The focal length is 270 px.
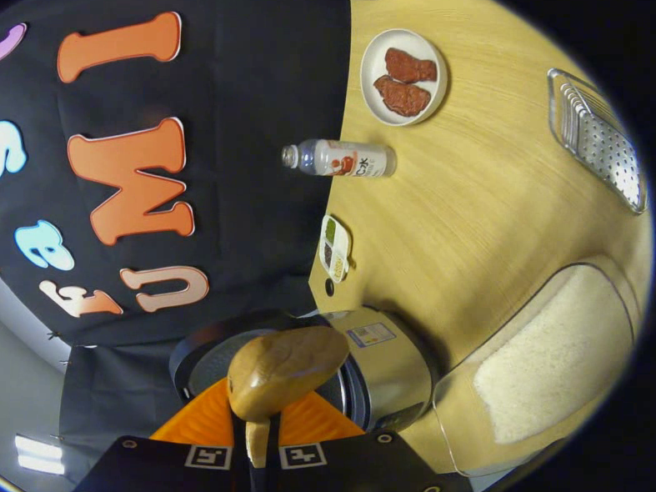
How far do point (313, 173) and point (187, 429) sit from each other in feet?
1.341

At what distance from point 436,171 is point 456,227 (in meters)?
0.094

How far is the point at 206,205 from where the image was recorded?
2.180 feet

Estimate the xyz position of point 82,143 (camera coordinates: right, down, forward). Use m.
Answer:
(-0.538, -0.288, 0.379)

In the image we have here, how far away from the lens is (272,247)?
87.4 centimetres

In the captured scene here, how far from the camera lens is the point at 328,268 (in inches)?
32.09

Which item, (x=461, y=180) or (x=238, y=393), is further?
(x=461, y=180)

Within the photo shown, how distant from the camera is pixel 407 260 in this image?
0.463 metres

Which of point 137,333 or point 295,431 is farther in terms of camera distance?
point 137,333

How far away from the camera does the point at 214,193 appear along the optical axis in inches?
25.59

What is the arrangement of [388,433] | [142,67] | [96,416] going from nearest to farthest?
1. [388,433]
2. [142,67]
3. [96,416]

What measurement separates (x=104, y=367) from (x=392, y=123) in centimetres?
164.8

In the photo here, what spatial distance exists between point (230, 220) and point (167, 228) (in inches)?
7.33

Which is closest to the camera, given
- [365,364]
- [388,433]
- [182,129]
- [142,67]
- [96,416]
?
[388,433]

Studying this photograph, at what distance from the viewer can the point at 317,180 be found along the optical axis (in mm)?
734

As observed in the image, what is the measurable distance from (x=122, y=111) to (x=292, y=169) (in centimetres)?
46.2

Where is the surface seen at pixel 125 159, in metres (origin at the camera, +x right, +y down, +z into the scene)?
(-0.459, -0.245, 0.468)

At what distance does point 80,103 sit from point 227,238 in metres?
0.616

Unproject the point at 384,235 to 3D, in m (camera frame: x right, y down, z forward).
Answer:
(0.114, -0.023, 0.526)

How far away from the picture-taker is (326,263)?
817 mm

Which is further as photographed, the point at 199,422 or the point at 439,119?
the point at 439,119

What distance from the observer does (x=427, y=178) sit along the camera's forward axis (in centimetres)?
38.3

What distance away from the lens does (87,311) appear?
2.384ft
